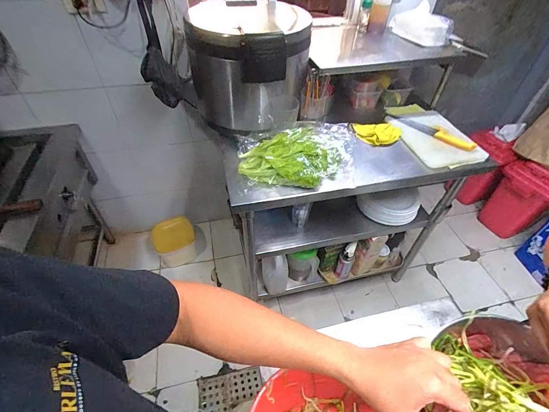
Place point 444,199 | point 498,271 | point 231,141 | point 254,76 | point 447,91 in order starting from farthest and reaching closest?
1. point 447,91
2. point 498,271
3. point 444,199
4. point 231,141
5. point 254,76

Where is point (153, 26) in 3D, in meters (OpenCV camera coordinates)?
(-0.339, -0.504, 0.825)

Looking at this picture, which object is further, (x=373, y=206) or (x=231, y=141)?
(x=373, y=206)

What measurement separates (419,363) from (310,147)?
62.8 cm

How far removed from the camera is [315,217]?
4.314ft

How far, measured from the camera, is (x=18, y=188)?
1.477 meters

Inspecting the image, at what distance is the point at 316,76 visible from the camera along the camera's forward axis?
3.185 feet

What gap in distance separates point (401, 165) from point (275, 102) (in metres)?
0.467

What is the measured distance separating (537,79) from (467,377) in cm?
241.1

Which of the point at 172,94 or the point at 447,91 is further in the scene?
the point at 447,91

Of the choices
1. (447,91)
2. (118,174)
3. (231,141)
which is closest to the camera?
(231,141)

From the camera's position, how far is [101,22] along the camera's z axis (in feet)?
3.597

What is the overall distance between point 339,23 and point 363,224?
934mm

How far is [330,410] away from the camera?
1.591 feet

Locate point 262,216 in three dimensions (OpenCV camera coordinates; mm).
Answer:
(-48, 42, 1204)

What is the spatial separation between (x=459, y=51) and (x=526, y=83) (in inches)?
50.01

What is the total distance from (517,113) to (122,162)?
2.633 m

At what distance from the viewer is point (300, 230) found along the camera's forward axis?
1.224 meters

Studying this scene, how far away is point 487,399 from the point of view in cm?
36.4

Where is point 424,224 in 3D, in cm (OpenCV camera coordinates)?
(66.2, 8.2, 129.3)

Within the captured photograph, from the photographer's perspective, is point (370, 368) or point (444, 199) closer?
point (370, 368)

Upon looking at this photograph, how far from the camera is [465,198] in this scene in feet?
6.979

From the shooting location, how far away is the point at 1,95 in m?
1.235
